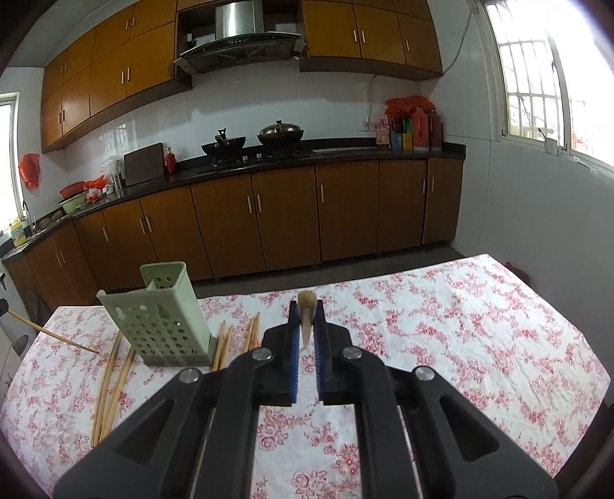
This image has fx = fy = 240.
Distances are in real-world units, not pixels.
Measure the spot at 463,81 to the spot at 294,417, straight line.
roughly 201.7 cm
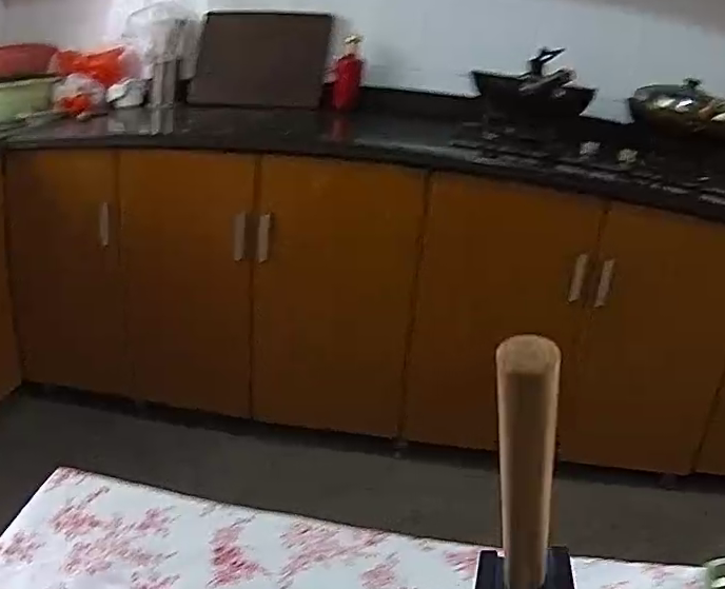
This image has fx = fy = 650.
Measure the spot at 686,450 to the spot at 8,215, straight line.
roughly 185.0 cm
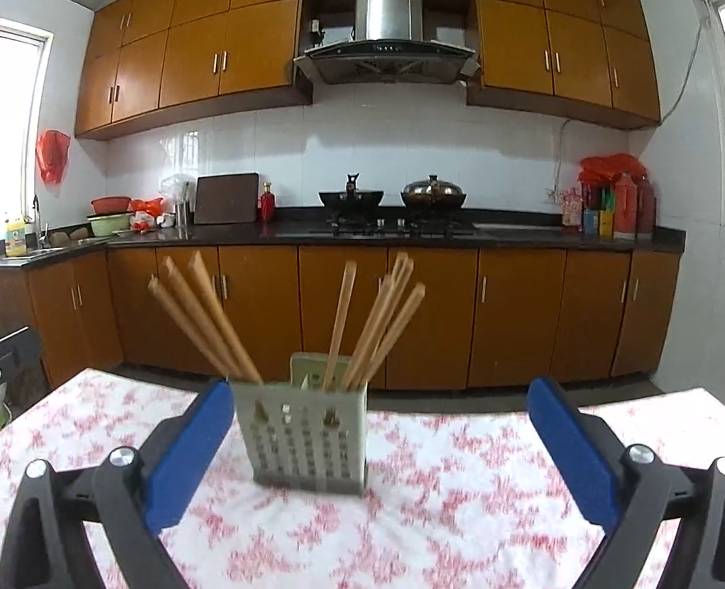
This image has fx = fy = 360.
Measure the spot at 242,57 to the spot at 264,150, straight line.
roughly 58.2 cm
